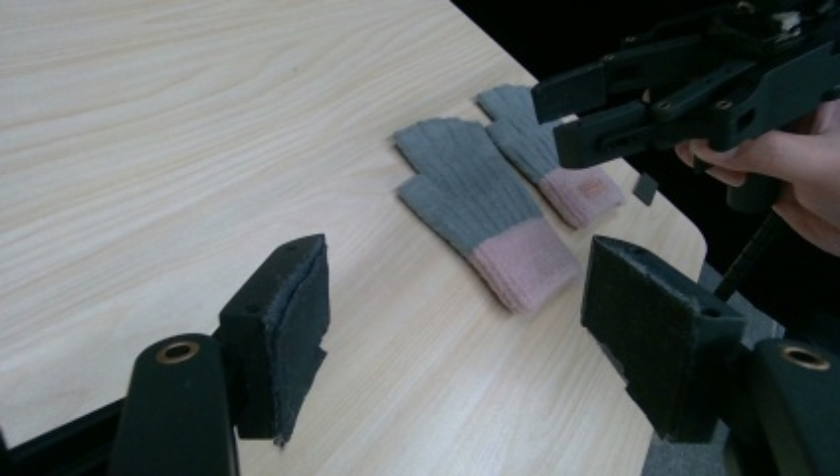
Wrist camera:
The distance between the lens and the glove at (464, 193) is 0.30m.
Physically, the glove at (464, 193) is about 0.15m in length.
